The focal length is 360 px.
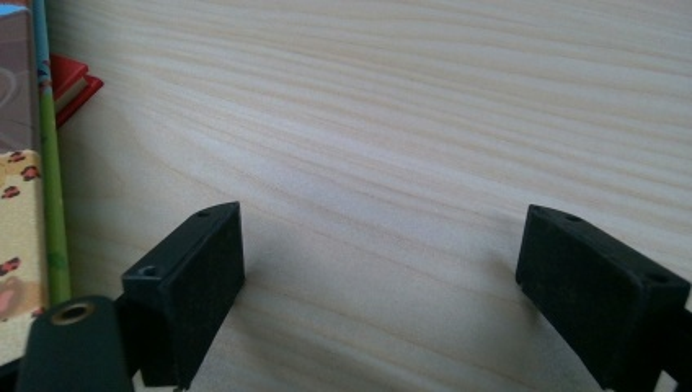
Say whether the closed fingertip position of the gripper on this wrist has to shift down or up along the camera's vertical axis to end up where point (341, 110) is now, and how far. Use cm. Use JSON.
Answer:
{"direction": "up", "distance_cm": 4.1}

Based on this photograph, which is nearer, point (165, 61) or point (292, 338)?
point (292, 338)

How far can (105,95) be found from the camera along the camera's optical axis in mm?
136

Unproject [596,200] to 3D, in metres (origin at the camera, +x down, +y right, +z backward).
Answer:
(0.001, 0.081, -0.113)

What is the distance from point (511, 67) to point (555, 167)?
0.161ft

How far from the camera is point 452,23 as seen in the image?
158mm

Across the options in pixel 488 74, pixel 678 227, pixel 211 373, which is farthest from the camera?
pixel 488 74

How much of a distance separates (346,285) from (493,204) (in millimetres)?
53

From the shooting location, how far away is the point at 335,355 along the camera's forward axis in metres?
0.09

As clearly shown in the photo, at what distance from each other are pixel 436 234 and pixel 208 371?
7.3cm

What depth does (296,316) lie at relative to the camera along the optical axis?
0.313ft

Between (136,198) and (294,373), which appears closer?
(294,373)

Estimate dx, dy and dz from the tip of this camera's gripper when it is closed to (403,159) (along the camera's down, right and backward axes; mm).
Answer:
(-21, 11, -9)

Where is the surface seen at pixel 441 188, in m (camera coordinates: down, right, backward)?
(-0.003, 0.032, -0.115)

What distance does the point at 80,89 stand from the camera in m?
0.13

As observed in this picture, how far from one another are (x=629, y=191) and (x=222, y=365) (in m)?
0.13

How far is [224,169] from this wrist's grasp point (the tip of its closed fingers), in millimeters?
53

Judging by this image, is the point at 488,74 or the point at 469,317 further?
the point at 488,74

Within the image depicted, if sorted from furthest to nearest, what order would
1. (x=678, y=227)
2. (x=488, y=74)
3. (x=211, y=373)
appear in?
1. (x=488, y=74)
2. (x=678, y=227)
3. (x=211, y=373)

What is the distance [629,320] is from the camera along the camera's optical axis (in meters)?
0.06

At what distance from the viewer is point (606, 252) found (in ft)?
0.22

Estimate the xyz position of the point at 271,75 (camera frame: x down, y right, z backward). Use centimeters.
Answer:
(-4.8, -2.9, -14.1)

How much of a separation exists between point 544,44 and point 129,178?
0.562 ft

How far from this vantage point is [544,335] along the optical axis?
0.305ft

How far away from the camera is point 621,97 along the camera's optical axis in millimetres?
136

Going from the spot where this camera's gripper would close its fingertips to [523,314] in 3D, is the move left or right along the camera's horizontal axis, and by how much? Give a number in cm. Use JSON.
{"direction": "right", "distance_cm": 3.9}
